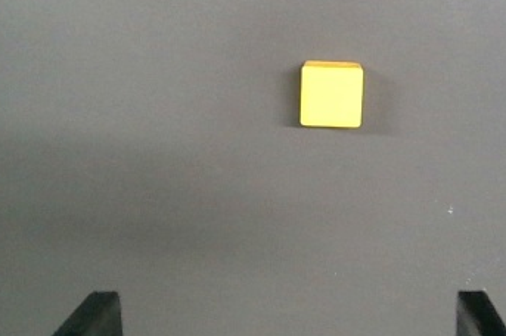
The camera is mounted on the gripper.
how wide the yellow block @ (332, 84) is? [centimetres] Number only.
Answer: 5.1
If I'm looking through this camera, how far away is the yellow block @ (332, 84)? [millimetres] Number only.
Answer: 470
